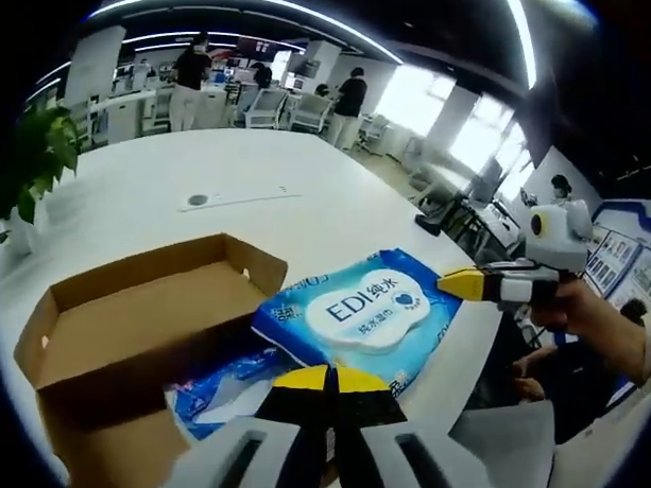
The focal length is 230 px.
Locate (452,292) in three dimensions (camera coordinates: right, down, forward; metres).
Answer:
(0.122, 0.044, 0.186)

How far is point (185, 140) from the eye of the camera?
2.073ft

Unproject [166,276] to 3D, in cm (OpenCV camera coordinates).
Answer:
(-21.5, 3.8, 24.4)

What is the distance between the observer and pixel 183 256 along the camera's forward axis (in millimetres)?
258

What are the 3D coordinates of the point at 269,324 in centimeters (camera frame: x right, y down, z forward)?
(-3.9, 5.5, 14.4)

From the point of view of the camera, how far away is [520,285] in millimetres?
140

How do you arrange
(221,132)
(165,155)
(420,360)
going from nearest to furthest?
(420,360) < (165,155) < (221,132)

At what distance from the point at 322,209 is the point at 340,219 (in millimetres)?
49

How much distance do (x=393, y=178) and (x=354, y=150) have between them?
3.533ft

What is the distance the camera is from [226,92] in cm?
212.4

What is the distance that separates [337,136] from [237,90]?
170.3 centimetres

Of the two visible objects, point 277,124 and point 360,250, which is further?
point 277,124

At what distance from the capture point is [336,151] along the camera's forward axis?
977 millimetres

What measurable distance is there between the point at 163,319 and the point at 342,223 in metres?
0.42

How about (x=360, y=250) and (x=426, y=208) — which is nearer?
(x=360, y=250)

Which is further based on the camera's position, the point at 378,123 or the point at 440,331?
the point at 378,123

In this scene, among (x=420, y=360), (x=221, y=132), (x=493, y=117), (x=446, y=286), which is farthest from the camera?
(x=493, y=117)

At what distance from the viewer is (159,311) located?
0.17 meters

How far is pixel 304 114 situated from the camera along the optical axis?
2727 millimetres

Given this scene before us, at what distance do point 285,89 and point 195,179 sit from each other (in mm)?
3137

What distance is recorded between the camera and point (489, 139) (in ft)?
9.68

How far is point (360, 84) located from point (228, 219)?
10.922ft

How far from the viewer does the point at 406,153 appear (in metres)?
4.16
